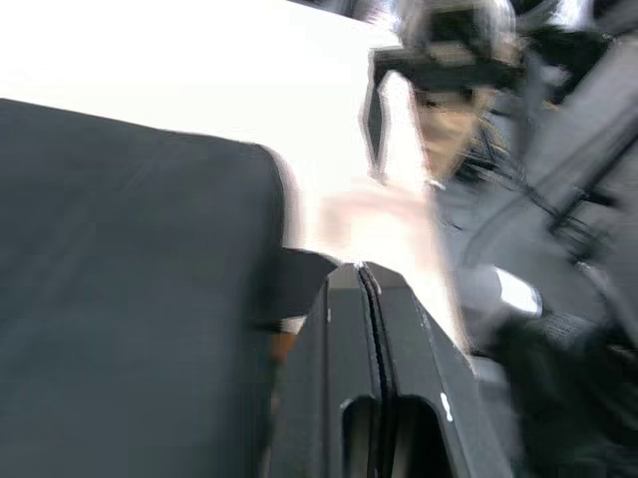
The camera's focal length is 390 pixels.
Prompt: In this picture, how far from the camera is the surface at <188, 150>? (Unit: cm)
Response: ~24.1 cm

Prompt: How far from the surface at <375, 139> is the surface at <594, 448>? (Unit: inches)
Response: ~11.4 in

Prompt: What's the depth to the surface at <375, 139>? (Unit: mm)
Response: ~277 mm

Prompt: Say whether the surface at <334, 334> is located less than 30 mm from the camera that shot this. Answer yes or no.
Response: no

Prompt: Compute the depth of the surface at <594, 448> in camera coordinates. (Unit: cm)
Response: ~29.7 cm

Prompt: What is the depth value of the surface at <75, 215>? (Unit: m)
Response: ~0.184 m

